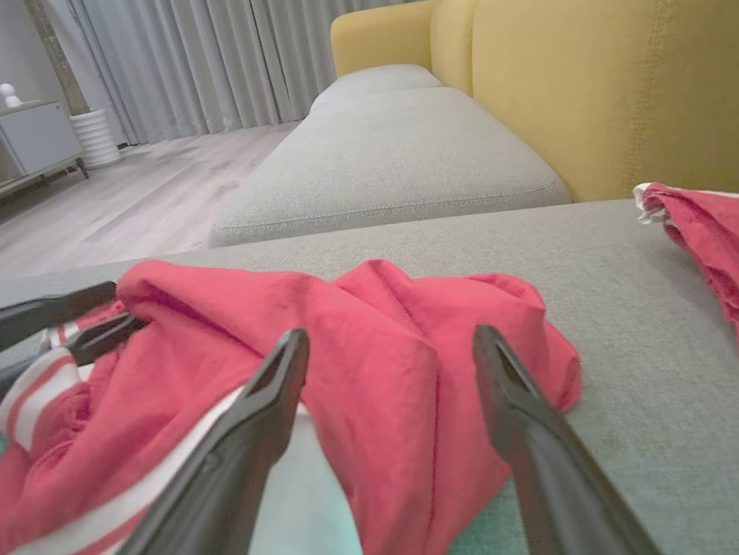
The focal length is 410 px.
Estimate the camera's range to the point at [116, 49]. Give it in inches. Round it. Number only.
133
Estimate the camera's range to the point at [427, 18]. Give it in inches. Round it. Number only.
95
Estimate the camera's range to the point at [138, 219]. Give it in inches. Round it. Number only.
73
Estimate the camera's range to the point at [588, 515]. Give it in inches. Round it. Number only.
2
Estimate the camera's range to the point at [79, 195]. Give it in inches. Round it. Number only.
95
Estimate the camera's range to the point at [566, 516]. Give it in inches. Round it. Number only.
2
